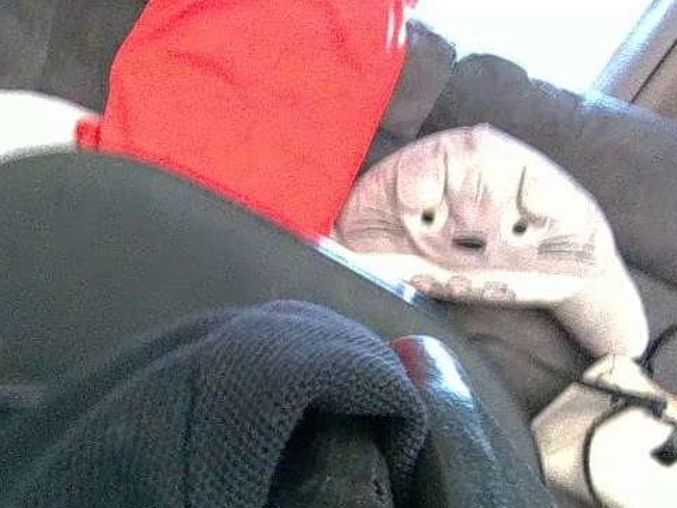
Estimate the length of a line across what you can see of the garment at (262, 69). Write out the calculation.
True span ≈ 36.3 cm
Endpoints: (140, 18), (381, 118)
Span in the image = √((381 − 140)² + (118 − 18)²) = 261 px
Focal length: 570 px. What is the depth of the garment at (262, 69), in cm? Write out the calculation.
Depth = focal length × true span / span in the image = 570 × 36.3 / 261 = 79.3 cm
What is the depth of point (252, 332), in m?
0.07
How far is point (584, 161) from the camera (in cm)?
86.3
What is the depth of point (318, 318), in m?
0.07
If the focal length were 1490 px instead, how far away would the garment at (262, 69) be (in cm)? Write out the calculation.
Depth = focal length × true span / span in the image = 1490 × 36.3 / 261 = 207.2 cm
